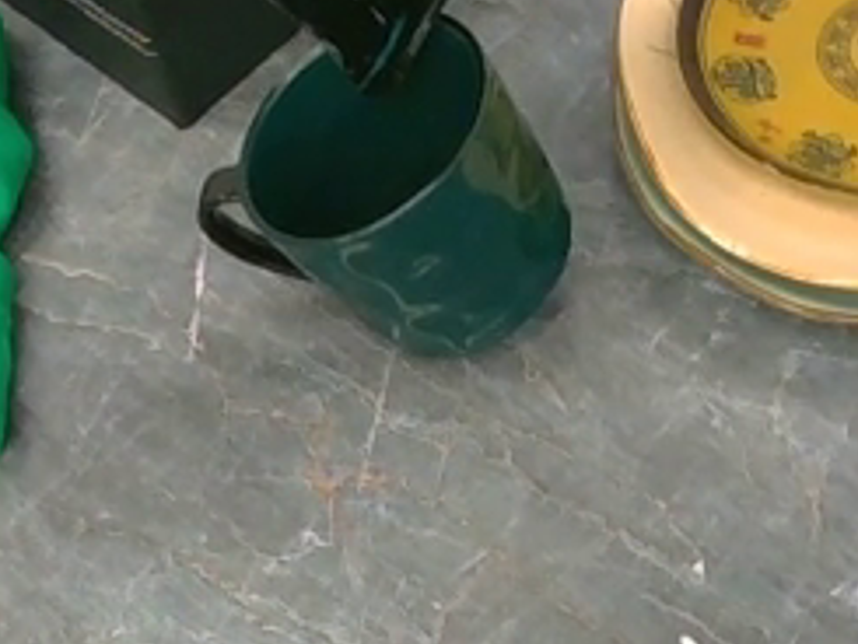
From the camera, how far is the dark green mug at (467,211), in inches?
16.6
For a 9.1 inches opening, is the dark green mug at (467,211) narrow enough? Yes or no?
yes
